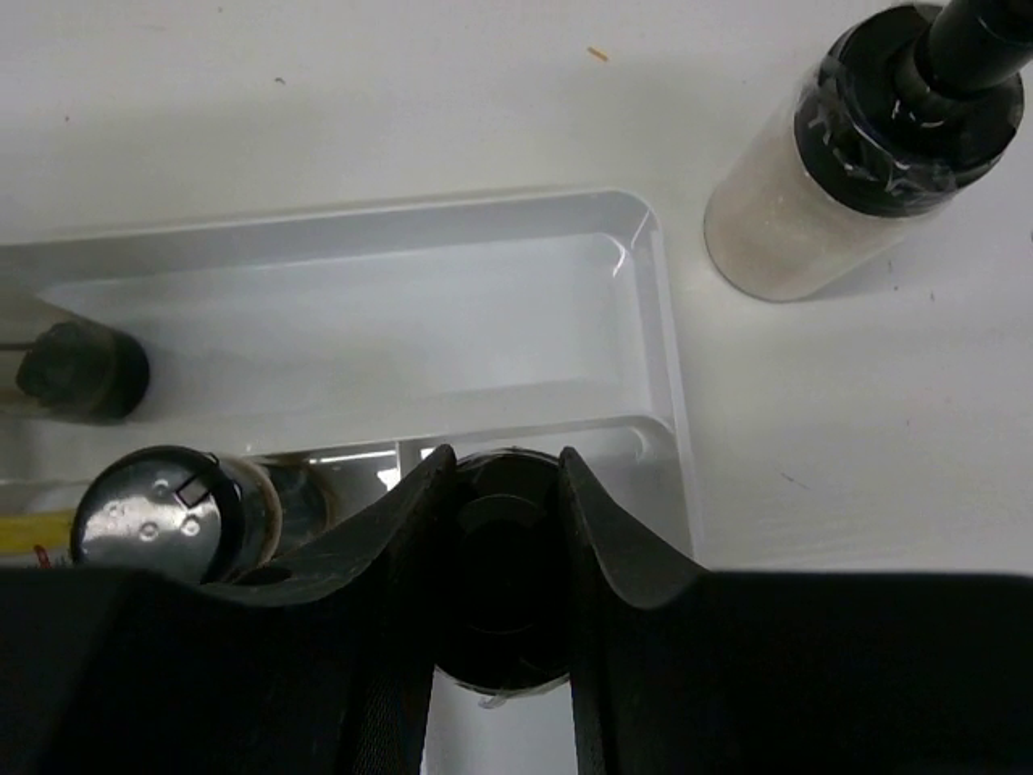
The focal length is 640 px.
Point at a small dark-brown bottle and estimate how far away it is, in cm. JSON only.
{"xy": [154, 509], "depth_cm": 15.1}
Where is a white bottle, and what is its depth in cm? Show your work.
Position in the image: (833, 186)
Edges: (820, 62), (932, 211)
Size in pixels = sqrt((932 - 820)^2 + (211 - 62)^2) = 186 px
Real size: about 5.5 cm
Distance from the camera = focal length * real size / size in pixels = 640 * 5.5 / 186 = 18.9 cm
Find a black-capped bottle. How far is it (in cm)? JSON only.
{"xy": [501, 590], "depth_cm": 12.0}
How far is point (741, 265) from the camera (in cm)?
26.4
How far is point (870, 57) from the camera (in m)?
0.17
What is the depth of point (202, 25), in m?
0.29
